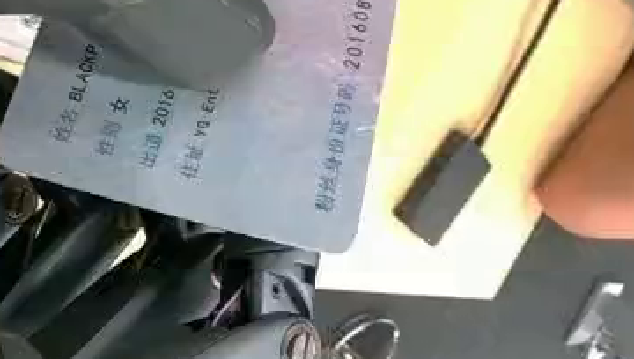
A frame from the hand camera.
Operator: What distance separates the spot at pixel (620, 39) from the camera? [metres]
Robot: It's roughly 0.609 metres from the lens.
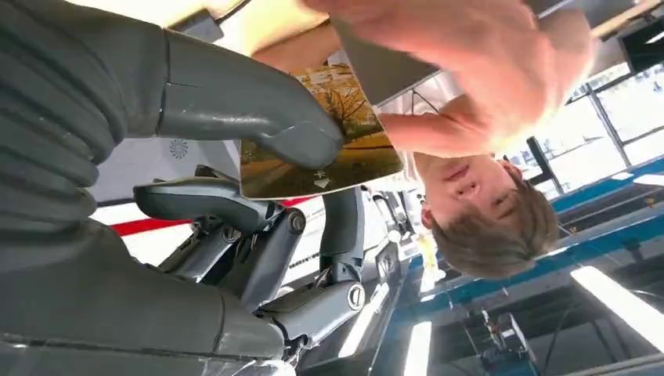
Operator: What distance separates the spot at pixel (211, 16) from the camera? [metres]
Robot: It's roughly 0.443 metres from the lens.
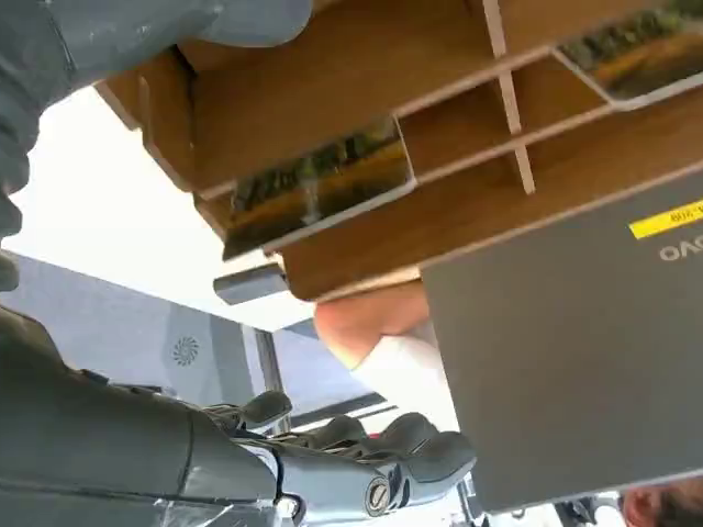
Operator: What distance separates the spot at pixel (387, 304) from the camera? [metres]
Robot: It's roughly 0.602 metres from the lens.
